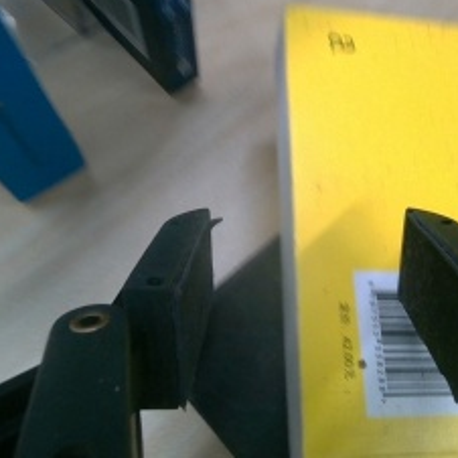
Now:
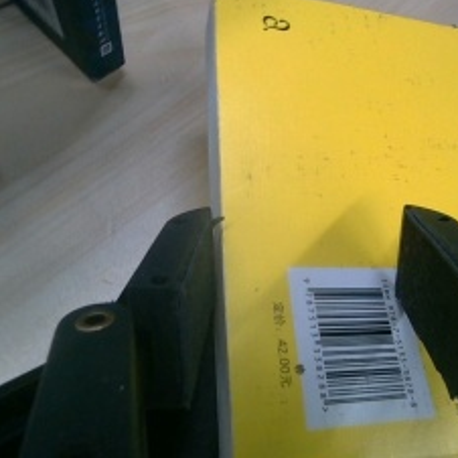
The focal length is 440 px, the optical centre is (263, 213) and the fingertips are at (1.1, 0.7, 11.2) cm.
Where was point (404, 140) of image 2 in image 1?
out of view
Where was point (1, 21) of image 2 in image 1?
[94, 44]
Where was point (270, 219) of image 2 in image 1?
[336, 230]
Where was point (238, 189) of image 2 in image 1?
[308, 199]
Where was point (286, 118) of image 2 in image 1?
[350, 136]
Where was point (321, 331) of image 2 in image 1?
[382, 330]
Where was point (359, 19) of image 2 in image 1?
[422, 30]
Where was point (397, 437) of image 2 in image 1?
[448, 429]
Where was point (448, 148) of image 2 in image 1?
out of view
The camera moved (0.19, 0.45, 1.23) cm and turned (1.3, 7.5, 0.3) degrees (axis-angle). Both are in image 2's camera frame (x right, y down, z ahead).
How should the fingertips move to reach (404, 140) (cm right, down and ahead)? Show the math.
In image 1: out of view, so can't triangulate
Depth by eye ≈ 11.8 cm
Right of the camera = (x - centre x) · depth / focal length = (404 - 263) · 11.8 / 440 = 3.8 cm
Down from the camera = (y - centre y) · depth / focal length = (140 - 213) · 11.8 / 440 = -2.0 cm
Offset = (right, down, depth) - fingertips = (3.8, -2.0, 11.8) - (1.1, 0.7, 11.2) = (2.7, -2.7, 0.6) cm
Would the fingertips close on that exact spot? no
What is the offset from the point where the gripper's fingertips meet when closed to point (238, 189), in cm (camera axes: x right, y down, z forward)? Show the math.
In image 1: (308, 199)
Lens distortion: small
With the camera's turn undone = (308, 199) rotated by (-1.3, -7.5, -0.3) degrees = (250, 209)
Shift in y = 209 - 189 = 20 px
Pixels from centre = 209 - 213 = -4 px
Depth = (focal length · move down - pixels from centre · move ahead) / shift = (440 · 0.45 - (-4) · 1.23) / 20 = (198 - (-4.92)) / 20 = 202.92 / 20 = 10.1 cm
Right of the camera = (x - centre x) · depth / focal length = (238 - 263) · 10.1 / 440 = -0.6 cm
Down from the camera = (y - centre y) · depth / focal length = (189 - 213) · 10.1 / 440 = -0.6 cm
Offset = (right, down, depth) - fingertips = (-0.6, -0.6, 10.1) - (1.1, 0.7, 11.2) = (-1.7, -1.3, -1.1) cm
Would the fingertips close on that exact spot? maybe
